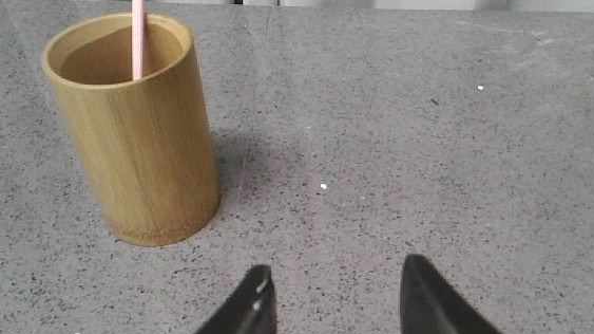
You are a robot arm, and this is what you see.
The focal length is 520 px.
What's the span of the bamboo holder along its longest direction? Answer in inches. Use a full sentence.
The length of the bamboo holder is about 5.7 in.
Width of the bamboo holder greater than 2 in? Write 1 for yes and 0 for no.
1
